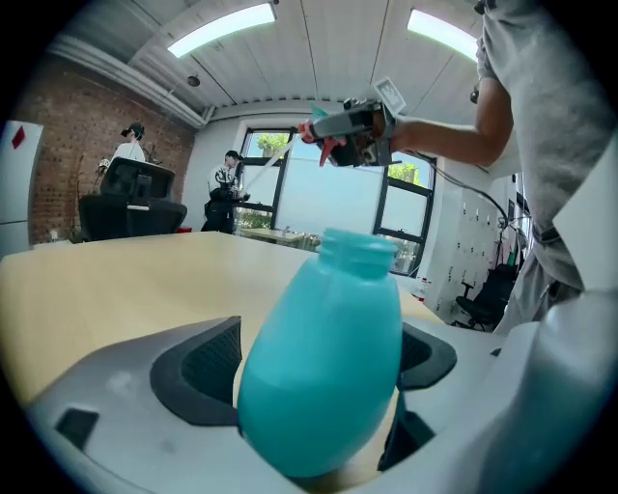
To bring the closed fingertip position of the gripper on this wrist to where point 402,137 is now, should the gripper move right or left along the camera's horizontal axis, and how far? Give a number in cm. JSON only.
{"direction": "right", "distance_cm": 15.0}

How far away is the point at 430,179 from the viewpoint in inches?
82.02

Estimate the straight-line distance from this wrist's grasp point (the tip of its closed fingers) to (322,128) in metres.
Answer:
0.215

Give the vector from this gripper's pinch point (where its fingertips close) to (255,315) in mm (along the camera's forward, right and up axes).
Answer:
(113, -104, -65)

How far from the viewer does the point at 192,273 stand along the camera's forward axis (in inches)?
11.39

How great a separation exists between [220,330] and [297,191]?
8.319ft

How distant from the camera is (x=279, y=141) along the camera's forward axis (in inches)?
92.47

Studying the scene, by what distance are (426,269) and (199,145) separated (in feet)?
15.811

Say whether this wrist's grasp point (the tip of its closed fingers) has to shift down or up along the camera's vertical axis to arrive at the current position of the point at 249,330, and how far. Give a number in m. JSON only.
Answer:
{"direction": "down", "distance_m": 0.071}

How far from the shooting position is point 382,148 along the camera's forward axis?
21.3 centimetres

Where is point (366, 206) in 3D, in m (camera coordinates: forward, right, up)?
(2.320, 0.899, 0.654)

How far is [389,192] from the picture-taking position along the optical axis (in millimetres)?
2197

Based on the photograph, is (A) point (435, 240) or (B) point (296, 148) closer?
(A) point (435, 240)

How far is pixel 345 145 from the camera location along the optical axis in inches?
8.67

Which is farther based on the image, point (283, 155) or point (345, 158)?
point (283, 155)

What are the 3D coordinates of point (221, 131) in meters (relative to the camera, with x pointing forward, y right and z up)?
(2.135, -1.769, 2.228)

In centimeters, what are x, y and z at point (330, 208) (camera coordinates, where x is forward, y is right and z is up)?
(240.2, 30.4, 62.5)

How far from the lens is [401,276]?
2296 mm

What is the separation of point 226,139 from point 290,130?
1.217 meters

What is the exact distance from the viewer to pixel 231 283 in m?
0.305

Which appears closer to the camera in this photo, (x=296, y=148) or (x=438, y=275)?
(x=438, y=275)

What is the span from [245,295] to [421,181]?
305.6 centimetres

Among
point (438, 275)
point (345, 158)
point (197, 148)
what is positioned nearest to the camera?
point (345, 158)

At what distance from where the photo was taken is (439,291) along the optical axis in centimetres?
153.6

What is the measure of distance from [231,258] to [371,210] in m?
2.331

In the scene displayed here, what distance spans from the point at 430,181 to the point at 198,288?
127.00 inches

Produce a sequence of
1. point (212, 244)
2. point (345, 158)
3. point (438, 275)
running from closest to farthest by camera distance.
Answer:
point (345, 158), point (212, 244), point (438, 275)
